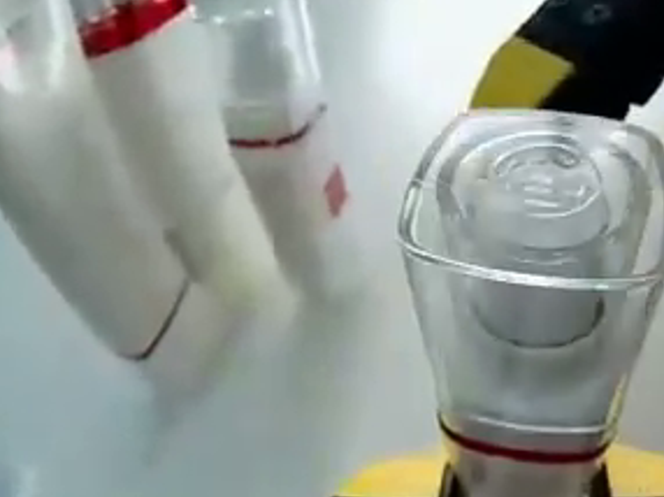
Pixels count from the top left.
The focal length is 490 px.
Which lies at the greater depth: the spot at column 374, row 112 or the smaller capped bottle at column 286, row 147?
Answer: spot at column 374, row 112
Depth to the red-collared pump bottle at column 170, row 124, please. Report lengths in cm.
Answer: 16.0
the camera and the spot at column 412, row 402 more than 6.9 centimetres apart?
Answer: Yes.
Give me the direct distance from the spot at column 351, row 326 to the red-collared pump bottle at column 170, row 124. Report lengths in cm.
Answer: 10.1
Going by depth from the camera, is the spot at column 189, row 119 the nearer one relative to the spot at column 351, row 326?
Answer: Yes.
